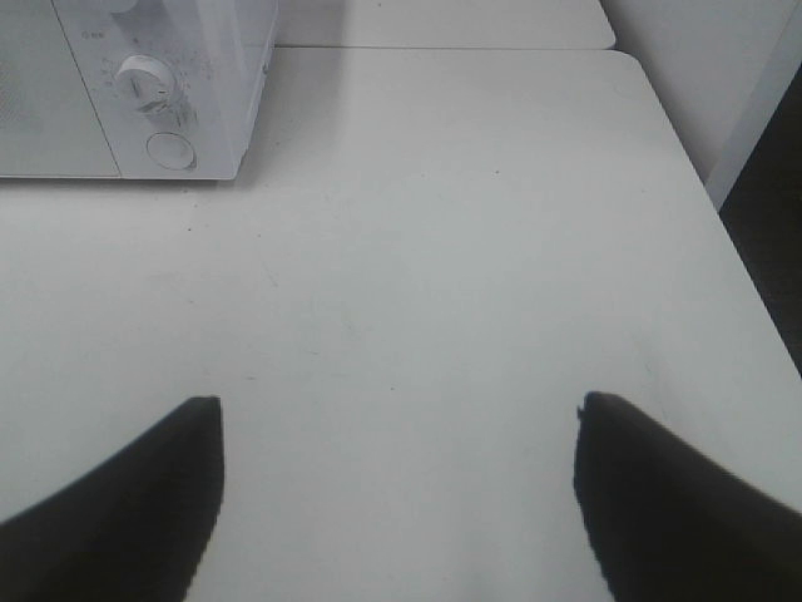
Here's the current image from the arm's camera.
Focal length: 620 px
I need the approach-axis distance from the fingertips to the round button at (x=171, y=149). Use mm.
396 millimeters
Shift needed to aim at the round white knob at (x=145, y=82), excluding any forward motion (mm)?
166 millimeters left, then 42 millimeters up
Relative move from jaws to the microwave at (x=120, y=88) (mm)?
185 millimeters left, then 38 millimeters up, then 353 millimeters forward
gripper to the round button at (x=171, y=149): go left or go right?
Left
